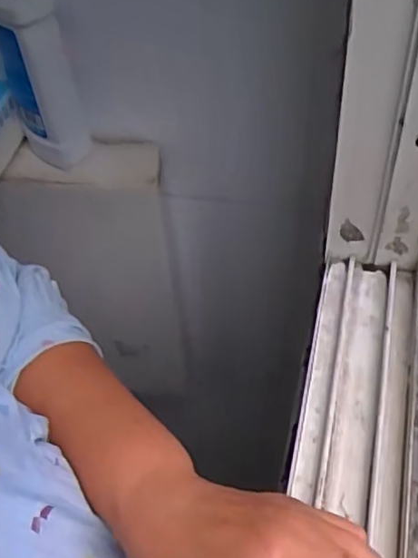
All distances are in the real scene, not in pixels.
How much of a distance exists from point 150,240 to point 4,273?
0.938ft

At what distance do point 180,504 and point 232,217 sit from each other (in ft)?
1.53

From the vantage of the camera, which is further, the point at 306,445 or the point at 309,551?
the point at 306,445

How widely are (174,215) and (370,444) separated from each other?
44.0 cm

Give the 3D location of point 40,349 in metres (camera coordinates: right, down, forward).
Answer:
(-0.104, 0.044, 0.373)

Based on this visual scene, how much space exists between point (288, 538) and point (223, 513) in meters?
0.04

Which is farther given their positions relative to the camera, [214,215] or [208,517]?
[214,215]

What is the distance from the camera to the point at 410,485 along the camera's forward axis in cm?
34.4

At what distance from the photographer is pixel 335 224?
0.43 metres

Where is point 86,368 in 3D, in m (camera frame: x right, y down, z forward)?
(-0.076, 0.056, 0.373)

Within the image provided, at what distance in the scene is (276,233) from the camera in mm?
713

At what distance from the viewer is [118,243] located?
664mm

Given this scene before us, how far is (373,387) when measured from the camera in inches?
15.19

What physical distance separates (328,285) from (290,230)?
26.8 centimetres

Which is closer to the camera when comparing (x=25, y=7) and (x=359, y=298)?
(x=359, y=298)

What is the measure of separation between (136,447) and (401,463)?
15.9cm

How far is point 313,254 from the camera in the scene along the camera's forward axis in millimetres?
713

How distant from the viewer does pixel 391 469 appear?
0.35 m

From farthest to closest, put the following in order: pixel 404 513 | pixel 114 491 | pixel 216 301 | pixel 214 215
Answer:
pixel 216 301 → pixel 214 215 → pixel 404 513 → pixel 114 491

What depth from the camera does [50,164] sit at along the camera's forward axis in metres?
0.65

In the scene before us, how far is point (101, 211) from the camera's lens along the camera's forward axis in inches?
25.16

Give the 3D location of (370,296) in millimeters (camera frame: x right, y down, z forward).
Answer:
(115, 13, 431)

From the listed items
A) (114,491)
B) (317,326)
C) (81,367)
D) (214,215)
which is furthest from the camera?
(214,215)
